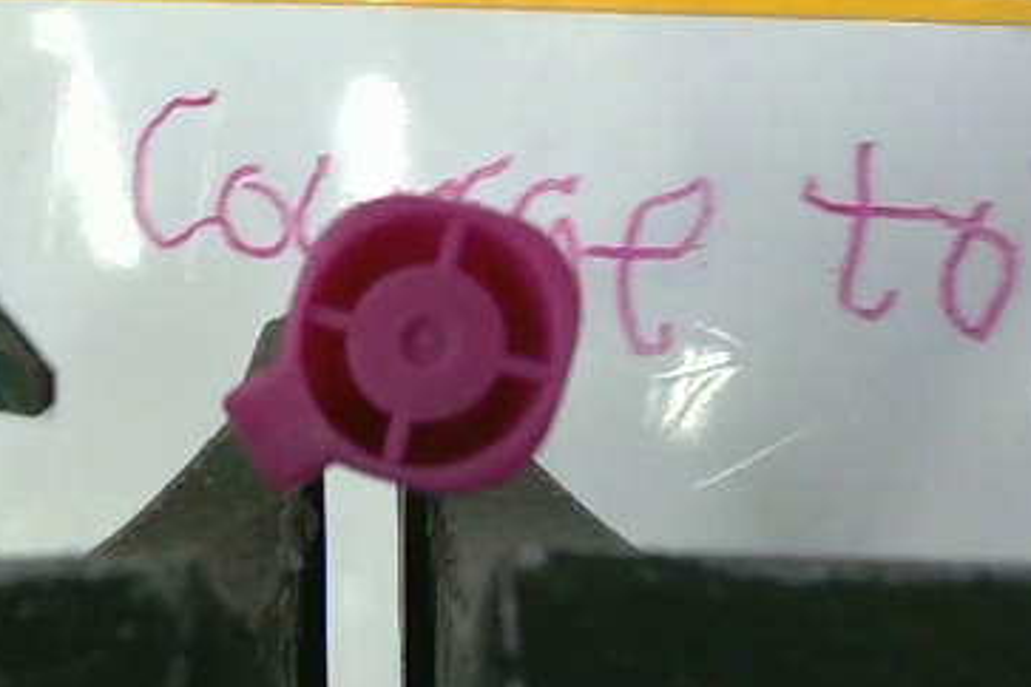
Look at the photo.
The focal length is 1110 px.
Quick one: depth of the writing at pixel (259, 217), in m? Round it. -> Approx. 0.25 m
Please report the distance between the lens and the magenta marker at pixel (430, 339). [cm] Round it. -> Approx. 7 cm
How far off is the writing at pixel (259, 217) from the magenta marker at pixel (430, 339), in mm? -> Approx. 191 mm
